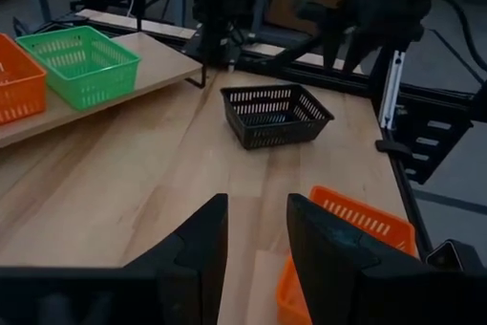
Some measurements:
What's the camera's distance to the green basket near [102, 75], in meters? about 0.415 meters
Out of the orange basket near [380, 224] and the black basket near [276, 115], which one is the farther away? the black basket
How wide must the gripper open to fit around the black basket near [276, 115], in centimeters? about 16.6 centimeters
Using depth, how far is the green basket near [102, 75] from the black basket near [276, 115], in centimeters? about 29.9 centimeters
